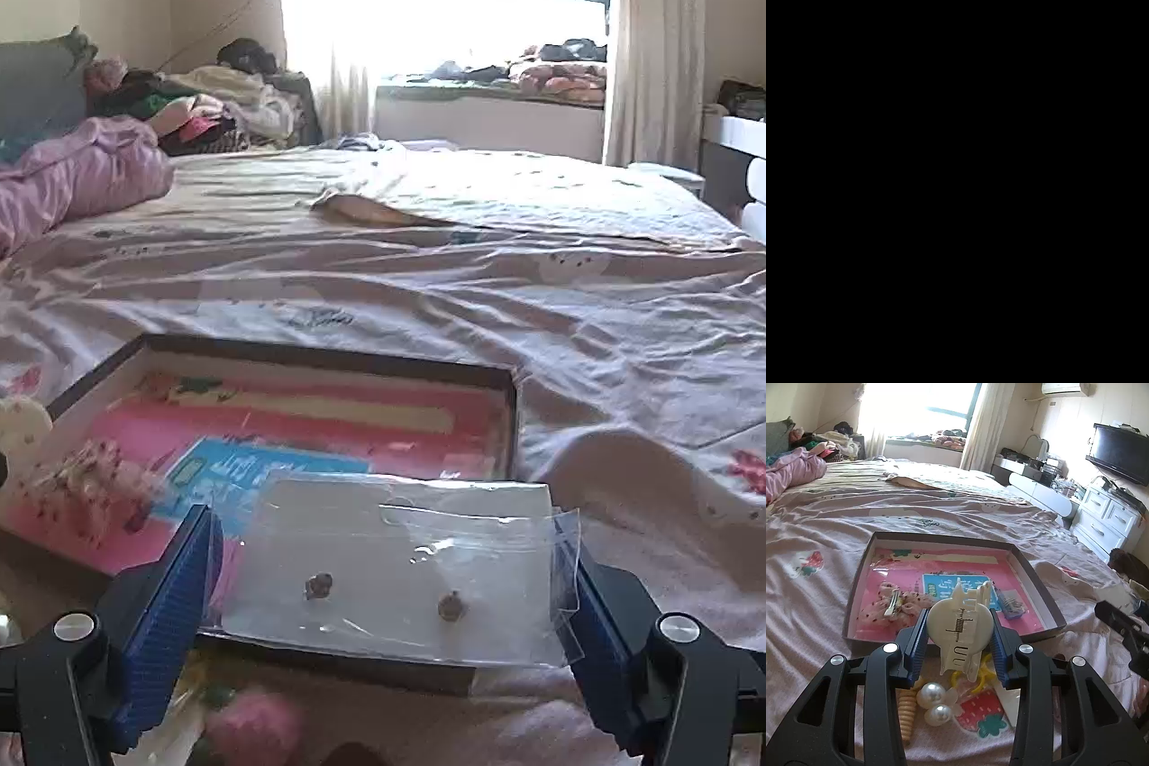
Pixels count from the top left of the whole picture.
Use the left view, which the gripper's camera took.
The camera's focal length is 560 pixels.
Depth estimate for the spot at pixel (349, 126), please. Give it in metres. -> about 2.609 metres
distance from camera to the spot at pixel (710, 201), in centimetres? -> about 226.3 centimetres
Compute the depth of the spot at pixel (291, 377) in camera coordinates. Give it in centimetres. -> about 41.4 centimetres
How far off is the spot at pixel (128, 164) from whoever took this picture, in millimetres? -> about 1119 millimetres
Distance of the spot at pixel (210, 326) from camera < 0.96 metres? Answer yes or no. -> yes
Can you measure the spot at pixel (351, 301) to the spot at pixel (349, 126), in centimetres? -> about 238.9 centimetres
